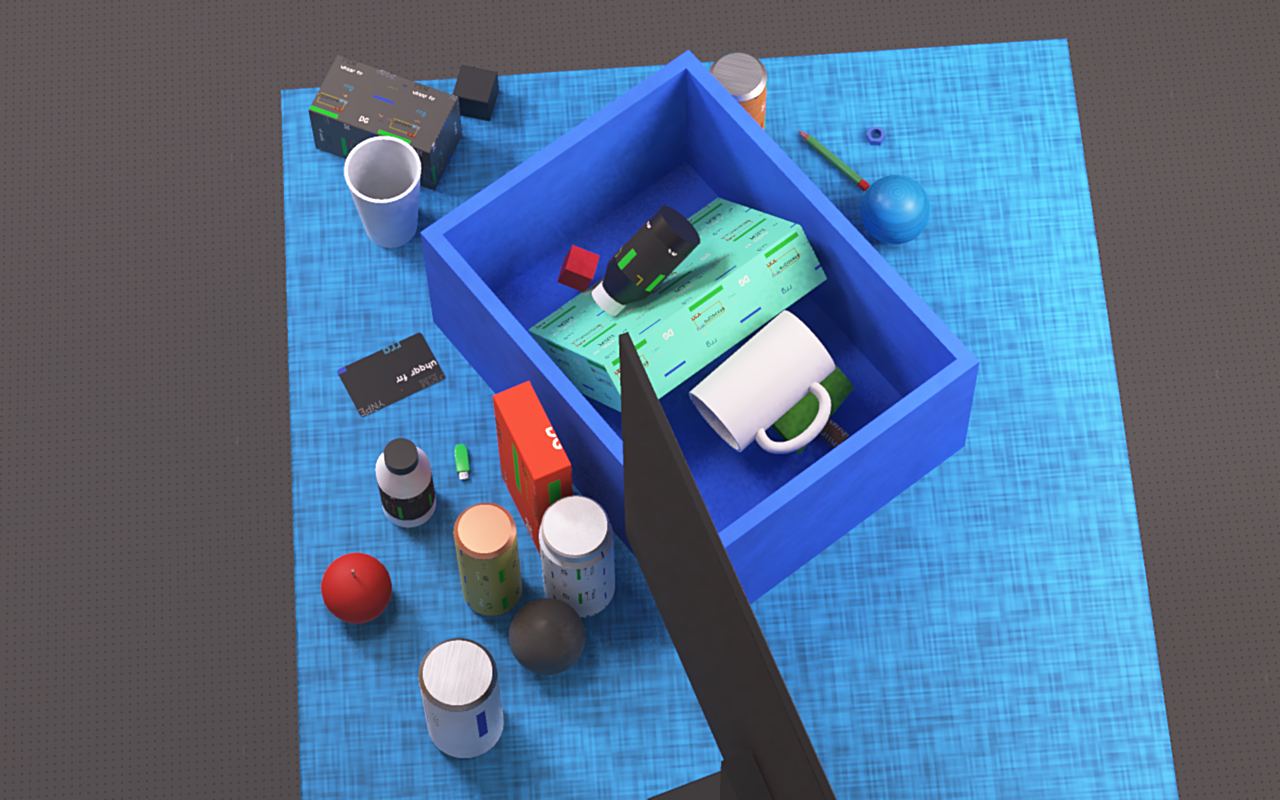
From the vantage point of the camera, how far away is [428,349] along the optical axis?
3.119 metres

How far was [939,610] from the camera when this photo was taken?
9.845ft

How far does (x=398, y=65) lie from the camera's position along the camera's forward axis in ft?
13.440

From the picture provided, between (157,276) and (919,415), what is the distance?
1.333 metres

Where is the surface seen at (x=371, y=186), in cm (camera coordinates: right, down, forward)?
(-24.8, -19.7, 315.1)

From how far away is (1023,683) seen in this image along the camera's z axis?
2.970 metres

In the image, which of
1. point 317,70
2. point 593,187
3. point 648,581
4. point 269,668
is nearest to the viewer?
point 648,581

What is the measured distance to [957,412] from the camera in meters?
2.984

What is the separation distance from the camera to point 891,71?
3.245 m

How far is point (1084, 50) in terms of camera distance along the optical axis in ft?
13.436

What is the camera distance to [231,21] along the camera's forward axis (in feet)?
13.539

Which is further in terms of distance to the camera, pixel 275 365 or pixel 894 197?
pixel 275 365

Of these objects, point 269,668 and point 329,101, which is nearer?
point 329,101

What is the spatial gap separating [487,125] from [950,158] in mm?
438

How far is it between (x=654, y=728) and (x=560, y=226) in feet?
1.586

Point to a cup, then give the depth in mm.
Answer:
[385,189], 3164 mm

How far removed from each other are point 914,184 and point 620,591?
46.9 cm

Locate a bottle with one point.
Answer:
(646, 260)

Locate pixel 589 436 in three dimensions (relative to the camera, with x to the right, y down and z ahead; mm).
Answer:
(-43, 31, 2913)
